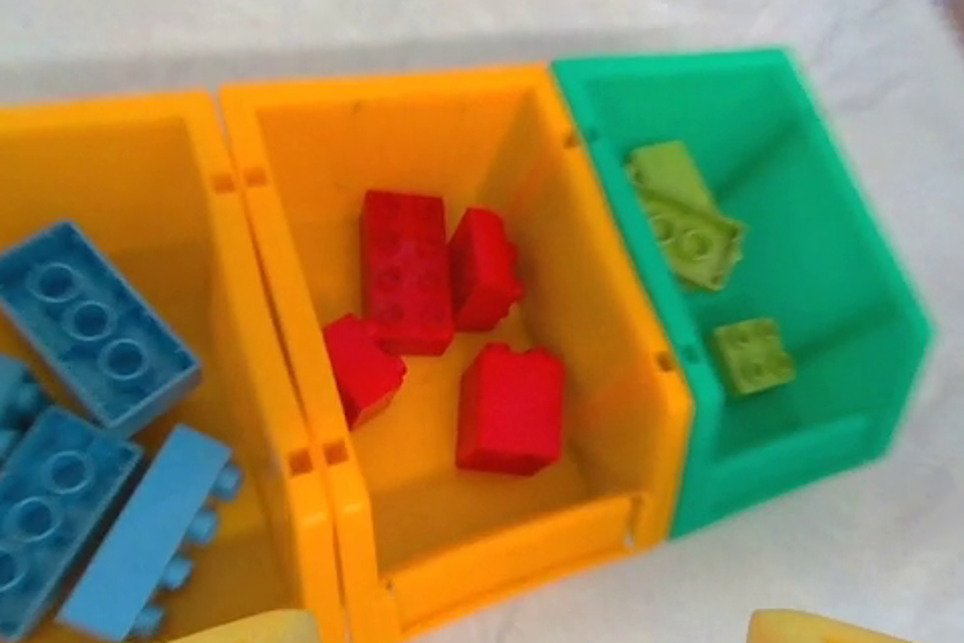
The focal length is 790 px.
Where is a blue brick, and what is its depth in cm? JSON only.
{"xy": [109, 349], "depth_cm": 23.5}
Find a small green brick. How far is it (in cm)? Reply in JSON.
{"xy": [755, 361], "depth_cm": 34.6}
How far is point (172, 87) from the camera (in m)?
0.326
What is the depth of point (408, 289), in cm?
30.6
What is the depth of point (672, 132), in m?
0.354
